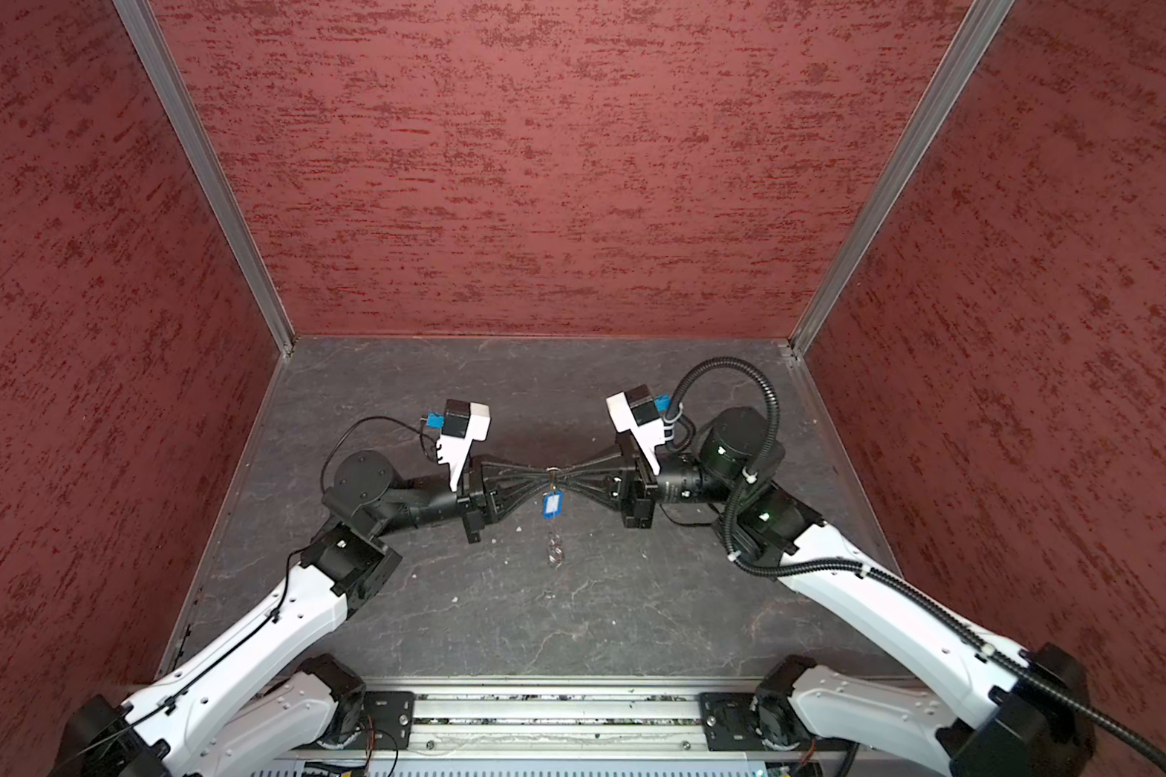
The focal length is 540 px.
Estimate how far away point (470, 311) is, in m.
1.215
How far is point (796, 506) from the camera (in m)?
0.563
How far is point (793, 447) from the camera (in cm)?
106.4
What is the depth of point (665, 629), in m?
0.844
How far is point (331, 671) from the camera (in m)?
0.671
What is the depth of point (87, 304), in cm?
69.8
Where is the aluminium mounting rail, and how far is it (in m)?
(458, 719), 0.771 m
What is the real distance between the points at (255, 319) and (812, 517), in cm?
110.3
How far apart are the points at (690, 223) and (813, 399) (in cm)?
50.7
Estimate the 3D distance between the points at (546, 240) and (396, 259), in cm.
31.1
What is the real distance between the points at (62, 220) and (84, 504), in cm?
35.6
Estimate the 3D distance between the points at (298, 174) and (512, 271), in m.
0.434
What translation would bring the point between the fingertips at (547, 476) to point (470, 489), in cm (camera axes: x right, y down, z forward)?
-8.3, 0.5, -5.1
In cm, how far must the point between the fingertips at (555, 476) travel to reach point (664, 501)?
12.2
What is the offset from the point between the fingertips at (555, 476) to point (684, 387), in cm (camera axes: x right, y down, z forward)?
11.9, -10.0, -8.7
